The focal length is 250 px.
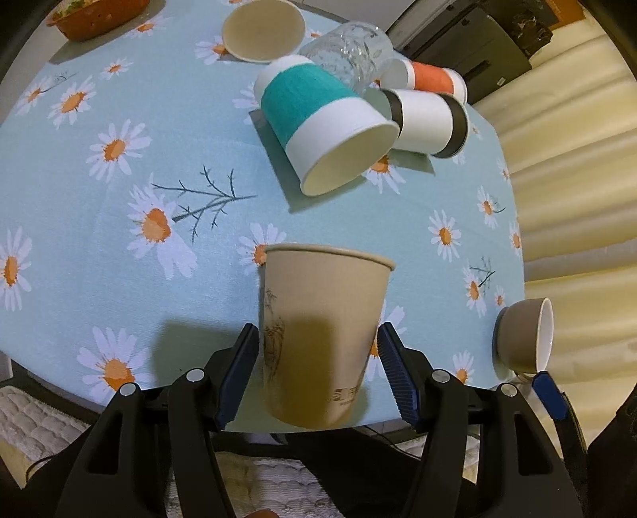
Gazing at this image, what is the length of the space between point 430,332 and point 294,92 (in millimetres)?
218

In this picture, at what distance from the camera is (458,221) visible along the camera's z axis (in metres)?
0.244

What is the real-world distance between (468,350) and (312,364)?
0.220 meters

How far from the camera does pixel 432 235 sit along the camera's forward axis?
0.726ft

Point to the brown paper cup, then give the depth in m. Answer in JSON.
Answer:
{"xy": [319, 339], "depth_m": 0.095}

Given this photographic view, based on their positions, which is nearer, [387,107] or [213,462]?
[213,462]

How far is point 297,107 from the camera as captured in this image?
121mm

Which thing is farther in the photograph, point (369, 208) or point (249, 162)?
point (369, 208)

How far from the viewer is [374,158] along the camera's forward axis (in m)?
0.160

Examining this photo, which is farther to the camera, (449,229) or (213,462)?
(449,229)

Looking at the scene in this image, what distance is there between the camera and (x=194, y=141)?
0.469 feet

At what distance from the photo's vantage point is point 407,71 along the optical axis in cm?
18.3

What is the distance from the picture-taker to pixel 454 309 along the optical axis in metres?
0.222

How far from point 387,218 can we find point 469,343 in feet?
0.558

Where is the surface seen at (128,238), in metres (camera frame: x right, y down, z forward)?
(-0.119, -0.018, 0.119)

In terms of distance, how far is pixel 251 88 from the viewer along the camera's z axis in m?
0.166

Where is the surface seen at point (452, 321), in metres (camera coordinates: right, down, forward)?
(0.134, 0.056, 0.219)

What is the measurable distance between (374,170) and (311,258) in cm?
14.5
